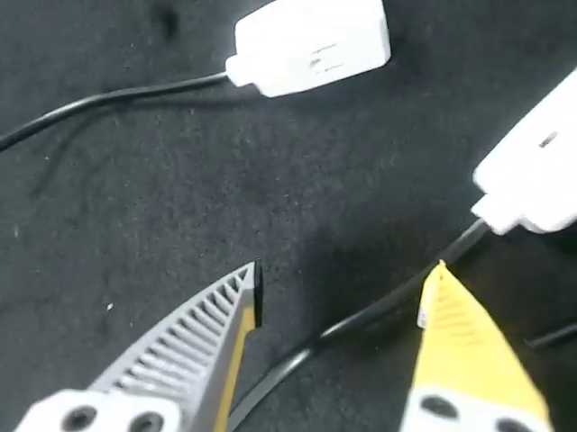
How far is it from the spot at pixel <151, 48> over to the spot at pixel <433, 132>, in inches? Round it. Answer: I'd say 5 in.
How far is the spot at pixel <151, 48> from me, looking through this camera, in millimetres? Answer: It's roughly 184 mm from the lens.
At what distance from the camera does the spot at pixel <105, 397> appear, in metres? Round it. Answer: Its depth is about 0.07 m.
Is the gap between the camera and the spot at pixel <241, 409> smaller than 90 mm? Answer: No.
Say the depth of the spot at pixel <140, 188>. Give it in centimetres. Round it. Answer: I'd estimate 17 cm.
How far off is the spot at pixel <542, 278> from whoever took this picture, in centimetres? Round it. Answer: 13 cm, roughly.
